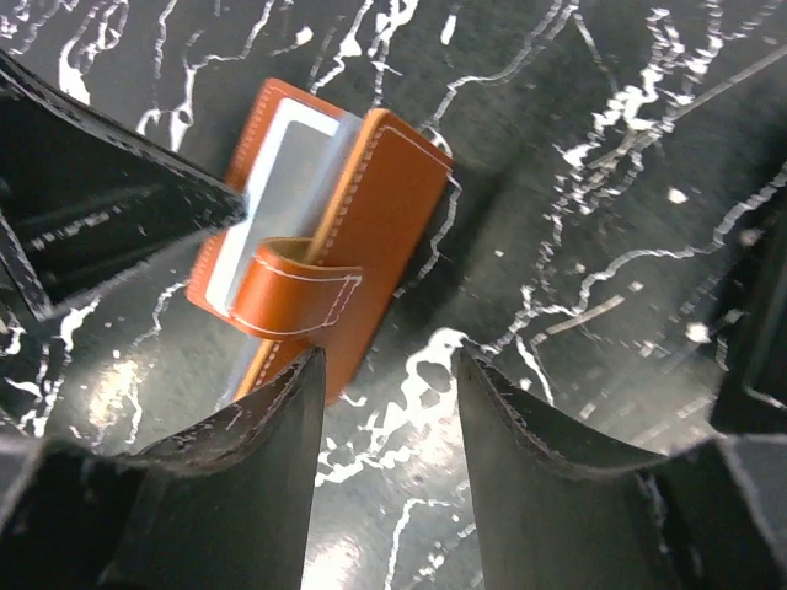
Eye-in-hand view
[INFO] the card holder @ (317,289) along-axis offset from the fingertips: 14 millimeters
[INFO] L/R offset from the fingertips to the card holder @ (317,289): 22 millimeters to the left
